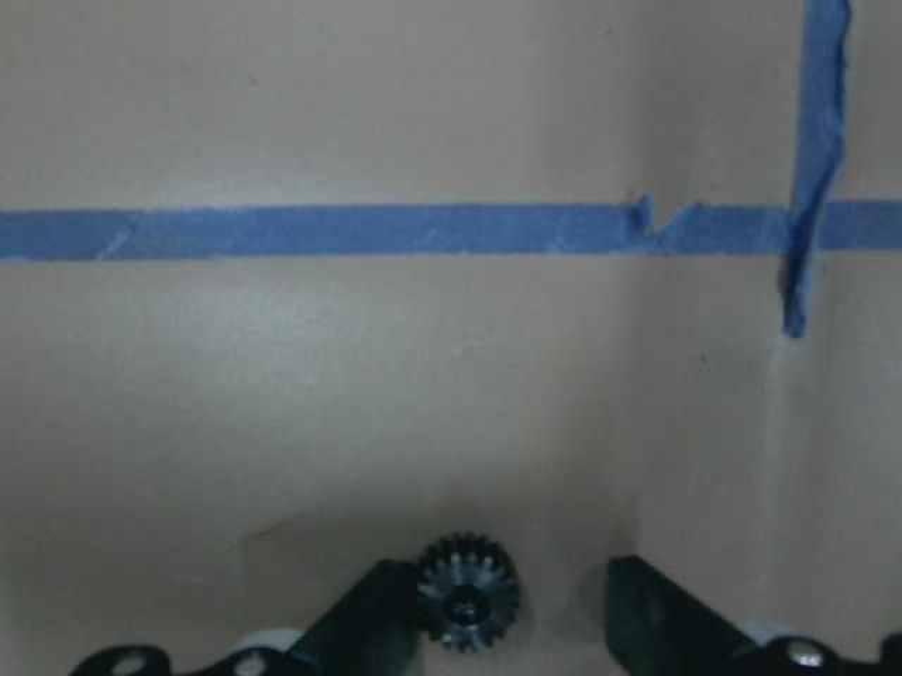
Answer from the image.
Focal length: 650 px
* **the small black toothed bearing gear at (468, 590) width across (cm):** 2.1
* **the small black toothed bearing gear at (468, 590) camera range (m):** 0.137
